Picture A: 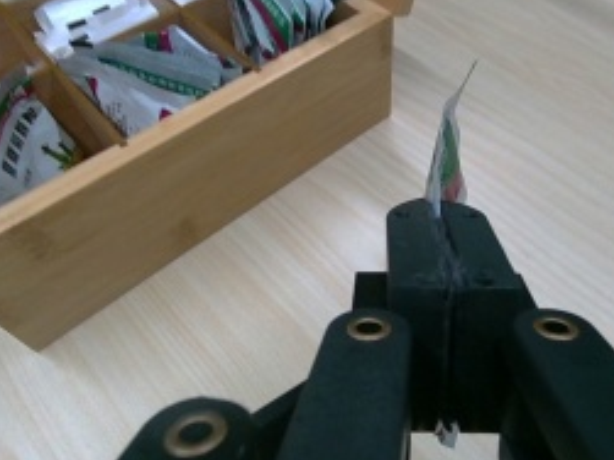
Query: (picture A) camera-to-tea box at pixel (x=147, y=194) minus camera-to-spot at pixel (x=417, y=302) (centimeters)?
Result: 17.2
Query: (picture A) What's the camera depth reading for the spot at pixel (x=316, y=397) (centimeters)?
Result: 6.0
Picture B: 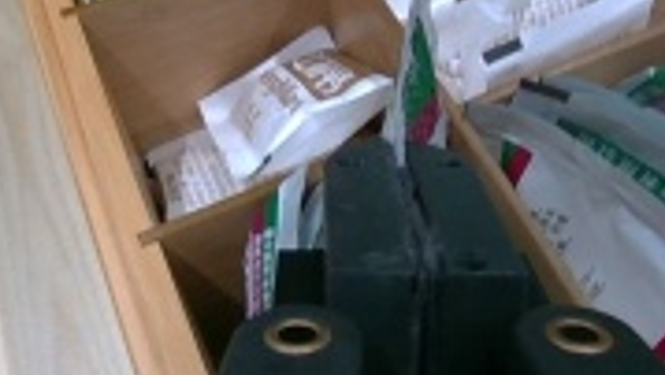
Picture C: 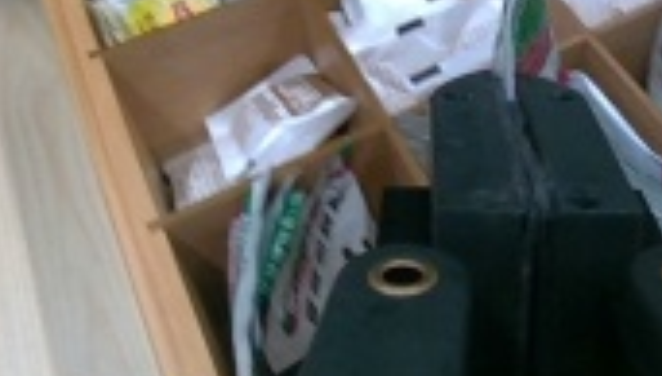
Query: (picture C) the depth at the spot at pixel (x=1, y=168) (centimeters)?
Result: 35.0
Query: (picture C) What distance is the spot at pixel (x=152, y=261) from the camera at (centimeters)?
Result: 23.0
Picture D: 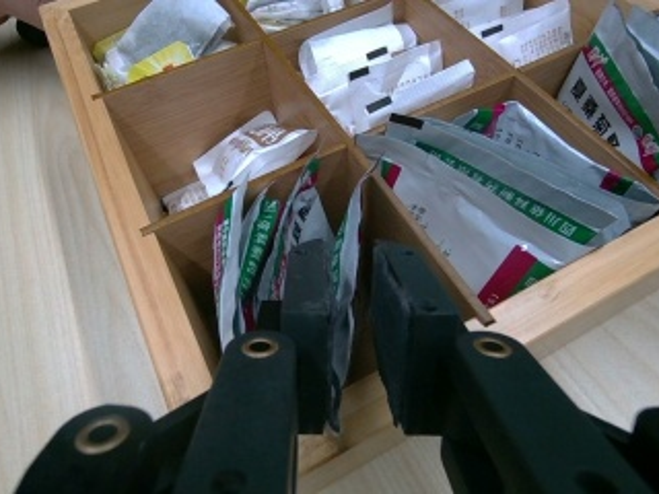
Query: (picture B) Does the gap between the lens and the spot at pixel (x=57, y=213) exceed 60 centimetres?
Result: No.
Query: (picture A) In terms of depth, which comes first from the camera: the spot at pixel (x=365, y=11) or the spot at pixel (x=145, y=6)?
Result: spot at pixel (x=365, y=11)
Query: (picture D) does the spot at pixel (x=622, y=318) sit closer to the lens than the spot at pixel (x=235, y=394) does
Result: No.
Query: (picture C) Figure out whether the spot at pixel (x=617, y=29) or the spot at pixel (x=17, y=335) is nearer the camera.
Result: spot at pixel (x=617, y=29)
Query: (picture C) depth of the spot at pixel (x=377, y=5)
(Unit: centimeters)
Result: 28.6
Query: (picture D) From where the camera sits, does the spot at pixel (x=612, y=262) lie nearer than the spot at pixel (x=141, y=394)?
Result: Yes.
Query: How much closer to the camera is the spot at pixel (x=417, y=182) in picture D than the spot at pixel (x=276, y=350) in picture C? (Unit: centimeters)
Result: 5.9
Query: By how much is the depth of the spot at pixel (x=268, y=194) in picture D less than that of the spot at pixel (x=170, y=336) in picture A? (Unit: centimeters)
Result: 12.5
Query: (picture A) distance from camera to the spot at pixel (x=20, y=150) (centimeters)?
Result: 26.0
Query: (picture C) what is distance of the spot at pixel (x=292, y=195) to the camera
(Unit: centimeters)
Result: 23.4
